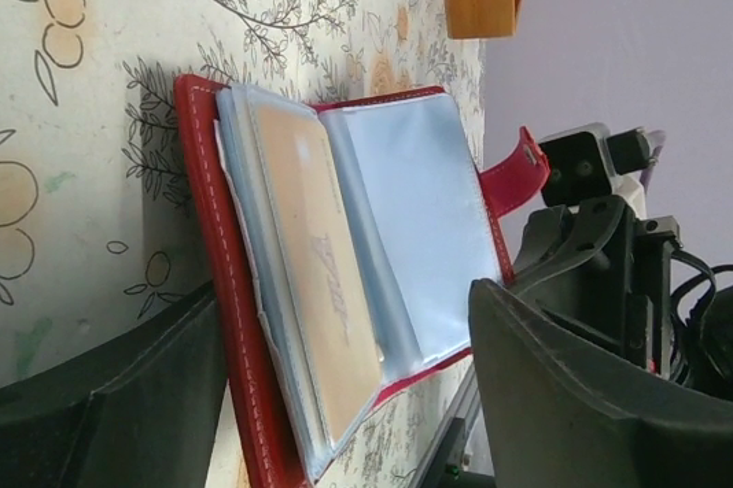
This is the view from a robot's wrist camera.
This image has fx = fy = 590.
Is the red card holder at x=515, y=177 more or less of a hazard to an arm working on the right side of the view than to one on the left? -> more
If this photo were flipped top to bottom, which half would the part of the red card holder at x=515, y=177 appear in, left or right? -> right
